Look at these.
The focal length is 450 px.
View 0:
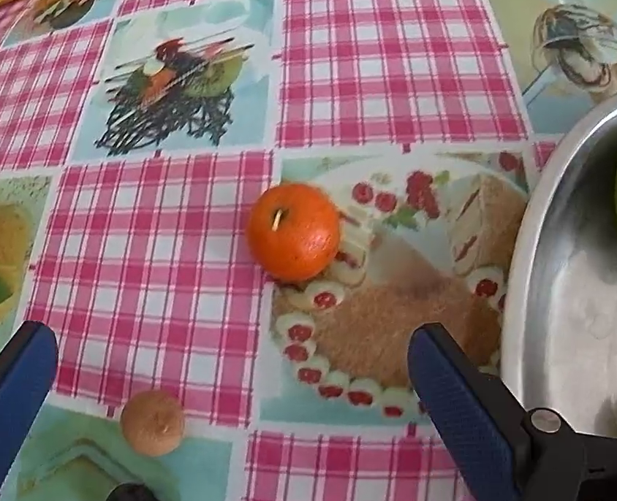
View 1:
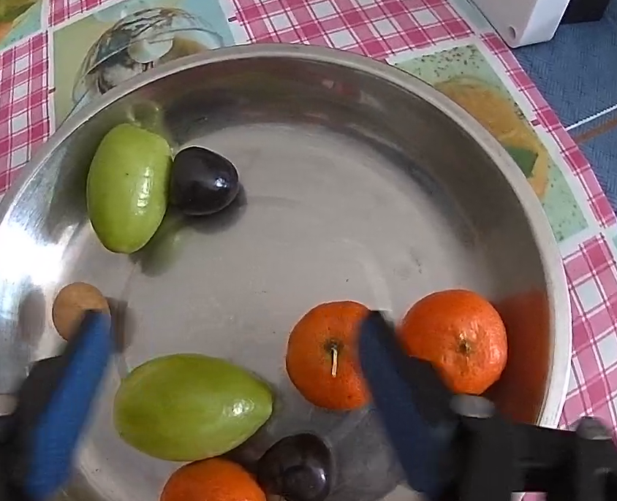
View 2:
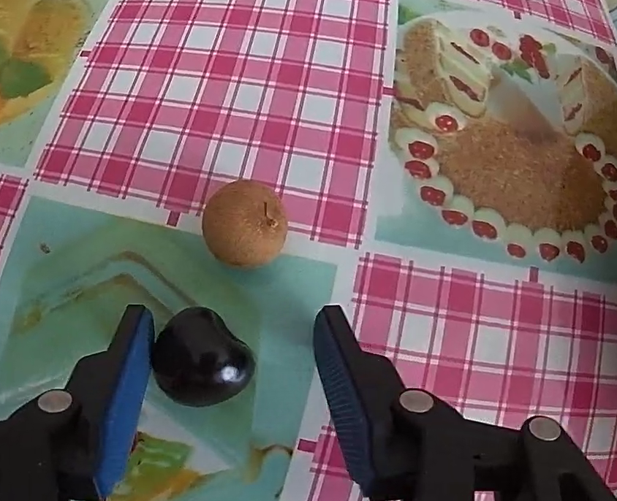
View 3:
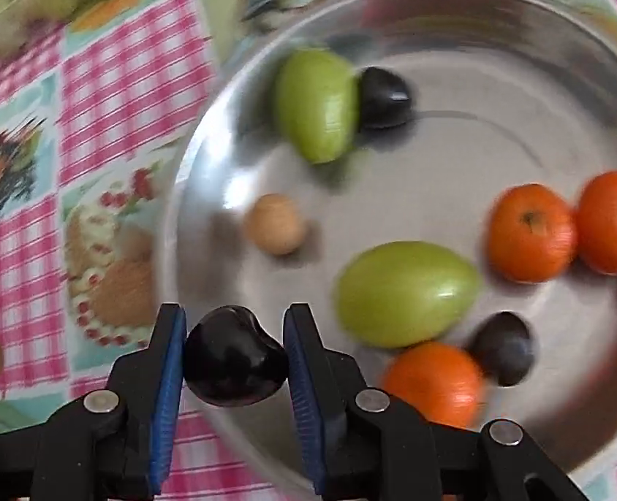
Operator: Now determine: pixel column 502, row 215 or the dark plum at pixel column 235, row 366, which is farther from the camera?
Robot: pixel column 502, row 215
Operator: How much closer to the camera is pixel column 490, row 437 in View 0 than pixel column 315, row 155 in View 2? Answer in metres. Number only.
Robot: 0.072
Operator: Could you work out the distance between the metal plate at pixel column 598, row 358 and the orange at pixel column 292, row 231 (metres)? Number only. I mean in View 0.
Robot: 0.135
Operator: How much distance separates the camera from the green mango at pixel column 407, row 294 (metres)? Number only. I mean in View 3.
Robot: 0.150
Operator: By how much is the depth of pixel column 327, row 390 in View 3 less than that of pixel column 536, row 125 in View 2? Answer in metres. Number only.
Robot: 0.065
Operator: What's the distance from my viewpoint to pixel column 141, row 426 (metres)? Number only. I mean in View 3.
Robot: 0.073
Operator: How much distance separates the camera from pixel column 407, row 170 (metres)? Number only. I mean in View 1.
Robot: 0.182
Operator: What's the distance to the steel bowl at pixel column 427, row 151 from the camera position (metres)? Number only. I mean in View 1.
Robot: 0.175
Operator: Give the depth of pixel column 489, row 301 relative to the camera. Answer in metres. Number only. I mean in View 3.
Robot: 0.171
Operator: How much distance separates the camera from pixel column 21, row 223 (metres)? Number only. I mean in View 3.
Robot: 0.256
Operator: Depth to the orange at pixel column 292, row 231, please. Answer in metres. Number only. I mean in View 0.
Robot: 0.158
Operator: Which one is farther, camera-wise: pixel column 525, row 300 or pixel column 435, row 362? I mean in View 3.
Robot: pixel column 525, row 300
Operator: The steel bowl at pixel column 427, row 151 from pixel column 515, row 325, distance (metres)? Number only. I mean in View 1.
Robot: 0.076
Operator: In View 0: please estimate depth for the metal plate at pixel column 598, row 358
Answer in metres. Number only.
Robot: 0.150
